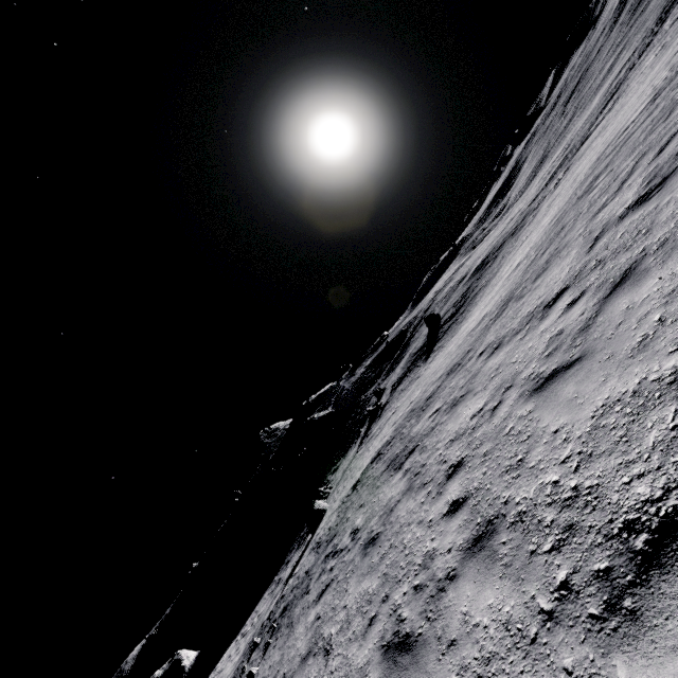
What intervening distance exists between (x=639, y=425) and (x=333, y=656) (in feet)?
20.5

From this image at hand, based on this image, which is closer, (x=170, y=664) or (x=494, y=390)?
(x=494, y=390)

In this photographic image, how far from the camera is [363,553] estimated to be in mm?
8062

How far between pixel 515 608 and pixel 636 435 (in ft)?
6.01

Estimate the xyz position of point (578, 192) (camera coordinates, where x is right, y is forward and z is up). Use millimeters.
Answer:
(8743, 12352, 5346)

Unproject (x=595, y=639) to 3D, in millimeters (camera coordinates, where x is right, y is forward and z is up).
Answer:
(1670, 2203, -1952)

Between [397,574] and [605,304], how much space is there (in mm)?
5302

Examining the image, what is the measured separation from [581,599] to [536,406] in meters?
2.81

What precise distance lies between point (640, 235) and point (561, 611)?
5.52m

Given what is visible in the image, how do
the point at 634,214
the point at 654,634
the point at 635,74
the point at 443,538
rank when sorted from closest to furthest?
the point at 654,634 < the point at 443,538 < the point at 634,214 < the point at 635,74

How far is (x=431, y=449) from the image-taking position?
328 inches

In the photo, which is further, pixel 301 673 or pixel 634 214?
pixel 301 673

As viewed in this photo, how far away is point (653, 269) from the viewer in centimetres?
436

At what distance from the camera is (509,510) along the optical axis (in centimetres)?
393

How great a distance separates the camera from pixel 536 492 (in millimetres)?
3684

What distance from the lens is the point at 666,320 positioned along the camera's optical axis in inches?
138

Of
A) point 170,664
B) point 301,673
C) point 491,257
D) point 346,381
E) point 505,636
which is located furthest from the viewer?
point 346,381

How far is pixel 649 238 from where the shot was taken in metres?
4.95

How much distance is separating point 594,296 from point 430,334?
25.0 meters

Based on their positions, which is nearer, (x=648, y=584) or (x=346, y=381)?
(x=648, y=584)

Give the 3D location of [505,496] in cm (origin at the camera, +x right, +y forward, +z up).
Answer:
(205, 416, -193)

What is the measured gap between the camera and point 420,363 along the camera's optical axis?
26.0 m

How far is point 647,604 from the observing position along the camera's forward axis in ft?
6.76
